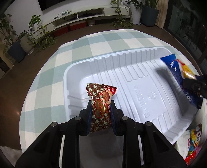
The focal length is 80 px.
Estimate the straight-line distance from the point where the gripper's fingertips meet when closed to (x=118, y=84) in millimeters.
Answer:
49

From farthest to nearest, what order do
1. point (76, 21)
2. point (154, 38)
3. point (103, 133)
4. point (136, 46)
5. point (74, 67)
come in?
point (76, 21) → point (154, 38) → point (136, 46) → point (74, 67) → point (103, 133)

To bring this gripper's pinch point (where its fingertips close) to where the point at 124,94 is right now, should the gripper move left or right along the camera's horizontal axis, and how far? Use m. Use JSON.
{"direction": "right", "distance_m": 0.042}

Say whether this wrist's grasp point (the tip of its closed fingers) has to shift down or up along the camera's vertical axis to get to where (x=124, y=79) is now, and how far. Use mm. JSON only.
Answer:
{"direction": "up", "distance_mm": 41}

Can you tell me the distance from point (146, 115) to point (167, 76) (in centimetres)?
11.7

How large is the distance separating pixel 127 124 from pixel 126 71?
11.6cm

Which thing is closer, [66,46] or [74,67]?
[74,67]

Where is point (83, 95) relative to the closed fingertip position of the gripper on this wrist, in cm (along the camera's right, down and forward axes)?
(-3.2, -1.1, 1.2)

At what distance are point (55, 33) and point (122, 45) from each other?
1712mm

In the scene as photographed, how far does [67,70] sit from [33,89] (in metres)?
0.126

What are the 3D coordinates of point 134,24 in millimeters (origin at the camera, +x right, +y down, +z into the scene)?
(739, -1301, 1306)

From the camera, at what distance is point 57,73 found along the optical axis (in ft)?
0.565

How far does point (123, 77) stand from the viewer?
0.154 m

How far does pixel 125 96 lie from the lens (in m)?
0.135

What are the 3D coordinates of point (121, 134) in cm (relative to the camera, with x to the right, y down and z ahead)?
(2.1, 5.1, 6.5)

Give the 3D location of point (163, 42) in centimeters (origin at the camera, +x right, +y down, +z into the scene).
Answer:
(26.0, -16.6, 21.9)

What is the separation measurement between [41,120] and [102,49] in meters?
0.222

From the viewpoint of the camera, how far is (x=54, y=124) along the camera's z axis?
0.062 m

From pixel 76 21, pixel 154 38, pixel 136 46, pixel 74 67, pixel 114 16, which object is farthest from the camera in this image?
pixel 114 16

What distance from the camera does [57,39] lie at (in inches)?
48.07

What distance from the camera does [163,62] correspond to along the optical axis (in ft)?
0.550

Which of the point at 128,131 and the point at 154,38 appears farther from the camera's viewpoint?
the point at 154,38

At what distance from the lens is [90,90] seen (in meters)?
0.113

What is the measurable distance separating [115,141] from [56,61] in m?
0.234

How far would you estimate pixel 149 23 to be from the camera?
121.4 cm

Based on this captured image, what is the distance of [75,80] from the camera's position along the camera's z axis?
0.483ft

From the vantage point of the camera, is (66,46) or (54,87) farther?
(66,46)
